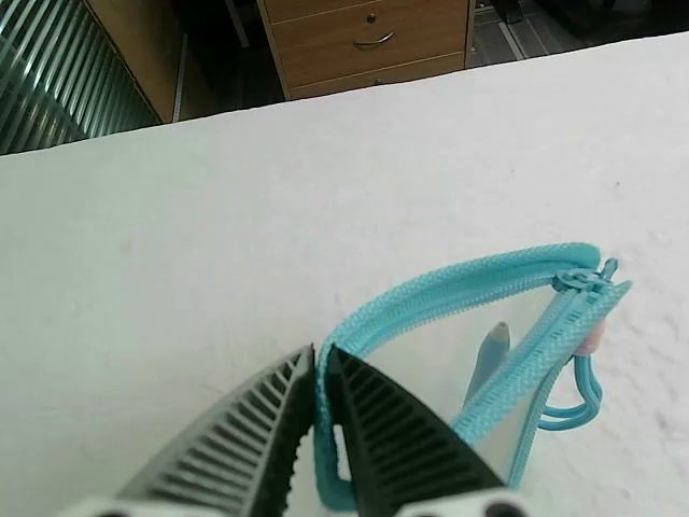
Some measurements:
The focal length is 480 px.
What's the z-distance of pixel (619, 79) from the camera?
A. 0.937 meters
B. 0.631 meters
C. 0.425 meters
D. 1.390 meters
C.
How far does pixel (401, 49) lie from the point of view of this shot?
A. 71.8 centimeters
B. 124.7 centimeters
B.
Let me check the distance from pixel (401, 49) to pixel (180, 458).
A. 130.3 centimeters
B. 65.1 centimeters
A.
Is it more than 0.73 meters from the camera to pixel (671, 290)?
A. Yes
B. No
B.
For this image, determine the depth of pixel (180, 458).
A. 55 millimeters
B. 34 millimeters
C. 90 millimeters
C.
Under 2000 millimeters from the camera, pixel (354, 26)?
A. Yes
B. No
A.
